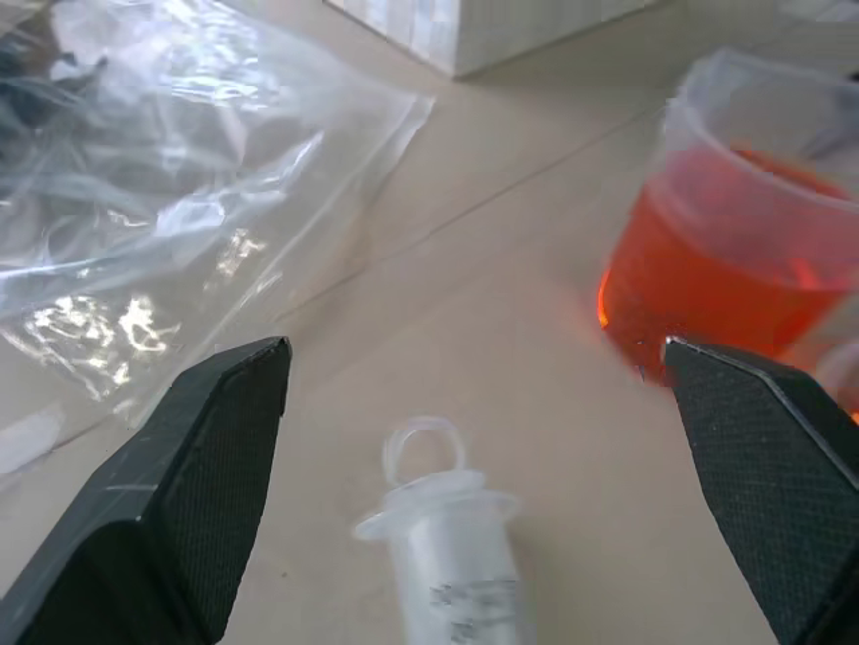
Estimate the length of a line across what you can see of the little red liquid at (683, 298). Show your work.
Actual size ≈ 7.3 cm
Opposite edges: (612, 263), (785, 348)
Apparent size = sqrt((785 - 612)^2 + (348 - 263)^2) = 193 px
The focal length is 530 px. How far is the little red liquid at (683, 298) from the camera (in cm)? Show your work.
Distance from the camera = focal length * actual size / apparent size = 530 * 7.3 / 193 = 20.0 cm
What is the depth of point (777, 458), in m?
0.068
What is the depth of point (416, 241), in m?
0.259
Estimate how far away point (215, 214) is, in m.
0.238
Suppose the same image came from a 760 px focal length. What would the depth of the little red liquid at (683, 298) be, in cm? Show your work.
Distance from the camera = focal length * actual size / apparent size = 760 * 7.3 / 193 = 28.7 cm
